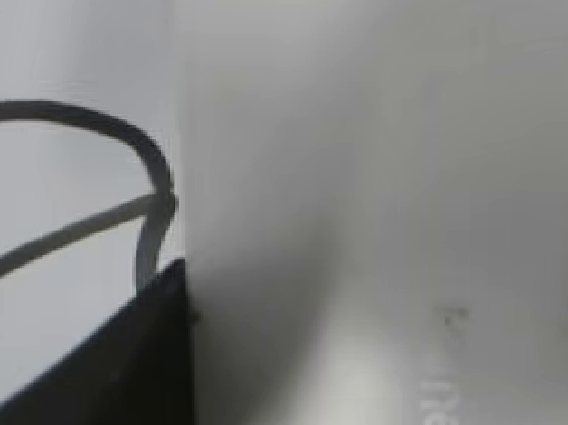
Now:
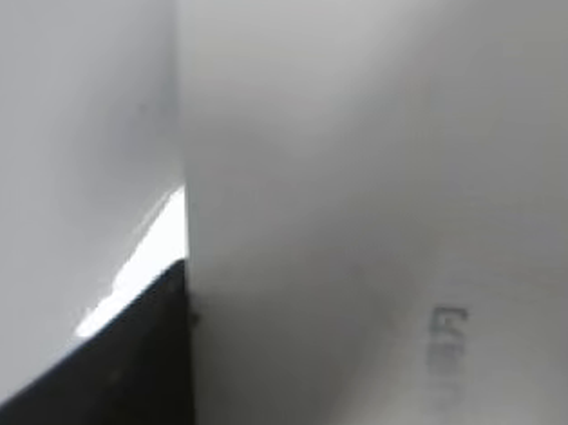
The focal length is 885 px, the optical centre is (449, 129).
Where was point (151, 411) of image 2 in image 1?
on the gripper
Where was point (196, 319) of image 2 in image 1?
on the gripper
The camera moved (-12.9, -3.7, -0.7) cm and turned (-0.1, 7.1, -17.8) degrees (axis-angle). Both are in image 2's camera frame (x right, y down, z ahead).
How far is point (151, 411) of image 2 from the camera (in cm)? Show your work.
In image 1: it moves with the camera, so can't triangulate
Depth ≈ 9.2 cm
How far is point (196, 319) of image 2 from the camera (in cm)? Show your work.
In image 1: it moves with the camera, so can't triangulate
Depth ≈ 10.4 cm
